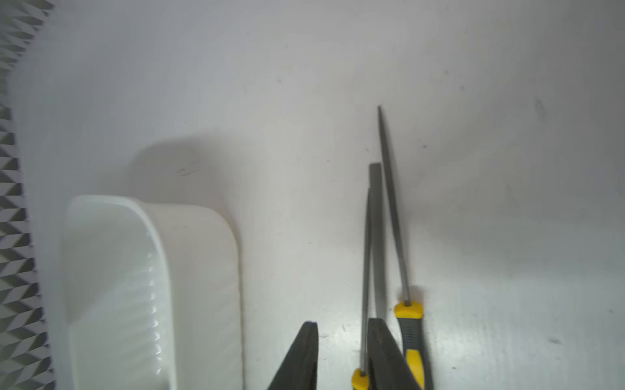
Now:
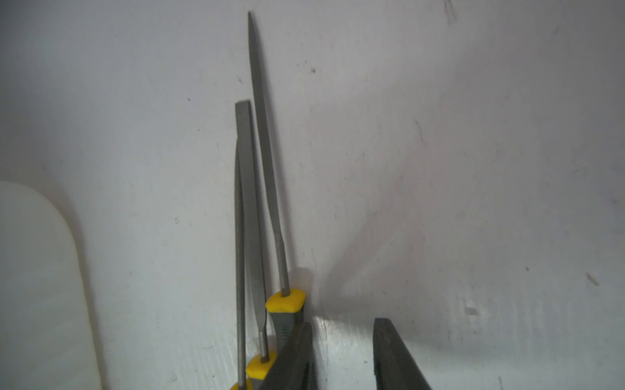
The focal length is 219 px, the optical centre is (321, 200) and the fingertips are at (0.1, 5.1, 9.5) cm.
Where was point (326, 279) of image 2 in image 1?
[438, 297]
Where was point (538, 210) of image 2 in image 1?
out of view
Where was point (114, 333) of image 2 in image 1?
[254, 315]
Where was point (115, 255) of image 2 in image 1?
[262, 261]
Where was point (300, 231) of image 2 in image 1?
[417, 257]
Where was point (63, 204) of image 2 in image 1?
[231, 223]
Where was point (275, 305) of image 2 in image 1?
[403, 311]
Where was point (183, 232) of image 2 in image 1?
[316, 249]
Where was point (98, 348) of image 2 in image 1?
[242, 325]
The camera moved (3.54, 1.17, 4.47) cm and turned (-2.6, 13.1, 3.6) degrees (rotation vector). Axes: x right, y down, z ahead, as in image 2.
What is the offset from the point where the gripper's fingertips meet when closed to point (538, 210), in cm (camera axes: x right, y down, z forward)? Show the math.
Same point in image 1: out of view, so can't triangulate
Depth by eye ~ 8.2 cm
Right of the camera = (x - centre x) * depth / focal length = (538 - 321) * 8.2 / 219 = 8.1 cm
Down from the camera = (y - centre y) * depth / focal length = (210 - 200) * 8.2 / 219 = 0.4 cm
Offset = (right, down, depth) - fingertips = (8.1, 0.4, 8.2) - (0.1, 5.1, 9.5) = (8.0, -4.7, -1.3) cm
Between the fingers? no
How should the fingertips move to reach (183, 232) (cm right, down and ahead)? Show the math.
Same point in image 1: (316, 249)
Lens distortion: small
Corrected for the turn = (316, 249) rotated by (2.6, -13.1, -3.6) degrees = (268, 242)
Disparity in x = 268 - 183 = 85 px
Pixels from centre = 268 - 321 = -53 px
Depth = (focal length * move right - pixels from centre * move ahead) / disparity = (219 * 3.54 - (-53) * 4.47) / 85 = (775.26 - (-236.91)) / 85 = 1012.17 / 85 = 11.9 cm
Right of the camera ~ -7.6 cm
Down from the camera ~ 1.6 cm
Offset = (right, down, depth) - fingertips = (-7.6, 1.6, 11.9) - (0.1, 5.1, 9.5) = (-7.7, -3.5, 2.4) cm
Between the fingers? no
